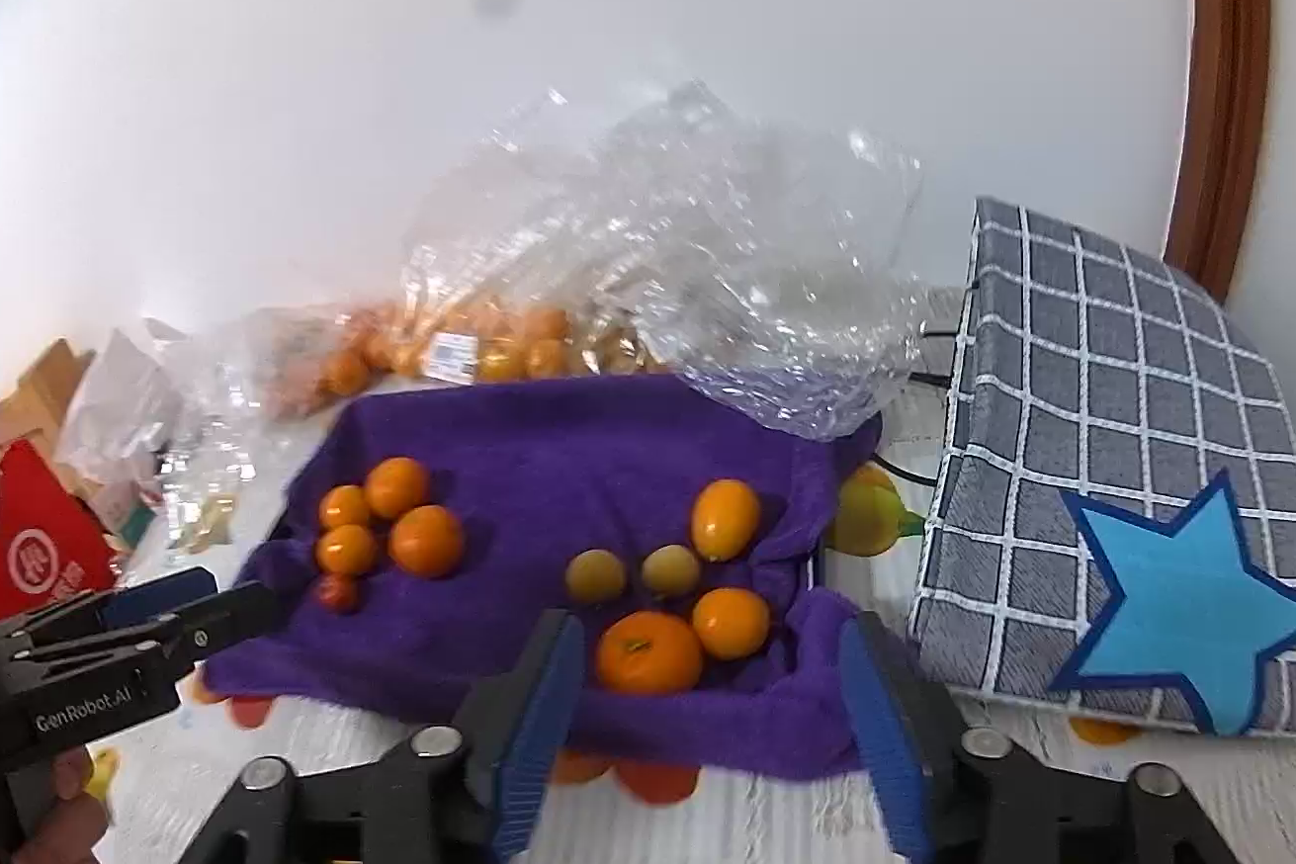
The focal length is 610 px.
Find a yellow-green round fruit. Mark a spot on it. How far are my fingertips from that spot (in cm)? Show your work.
Where the fingertips would meet: at (715, 637), depth ≈ 12.9 cm
Yellow-green round fruit: at (597, 574), depth ≈ 27.9 cm
Ahead = object depth - fingertip depth = 27.9 - 12.9 = 15.0 cm
Right of the fingertips ≈ -5.4 cm
Down from the fingertips ≈ 1.3 cm
Total distance = sqrt(ahead^2 + right^2 + down^2) = sqrt(15.0^2 + (-5.4)^2 + 1.3^2) = 16.0 cm
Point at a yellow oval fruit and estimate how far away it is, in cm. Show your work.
Pixel: (724, 526)
Edge pixels: (725, 478), (725, 560)
Span in the image = 560 - 478 = 82 px
Real span ≈ 3.9 cm
Depth = focal length * real span / span in the image = 610 * 3.9 / 82 = 29.0 cm
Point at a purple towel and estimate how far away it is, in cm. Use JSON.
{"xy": [548, 472], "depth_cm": 35.9}
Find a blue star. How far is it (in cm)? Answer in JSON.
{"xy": [1190, 615], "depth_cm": 21.2}
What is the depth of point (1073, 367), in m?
0.30
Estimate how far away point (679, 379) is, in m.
0.35
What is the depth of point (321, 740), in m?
0.24
